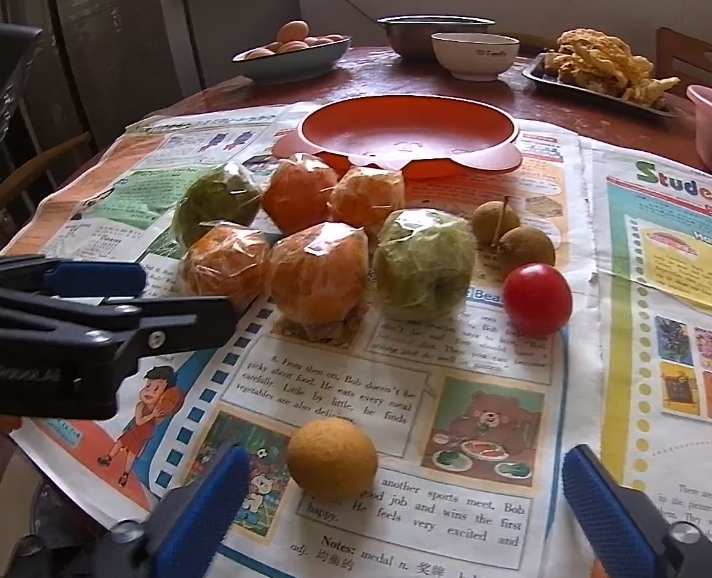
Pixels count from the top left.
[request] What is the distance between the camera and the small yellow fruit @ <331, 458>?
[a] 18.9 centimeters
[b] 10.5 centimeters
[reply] [b]
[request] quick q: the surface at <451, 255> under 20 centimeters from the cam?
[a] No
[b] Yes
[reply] [b]
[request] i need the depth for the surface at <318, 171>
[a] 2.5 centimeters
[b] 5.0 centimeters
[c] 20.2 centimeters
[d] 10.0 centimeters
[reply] [c]
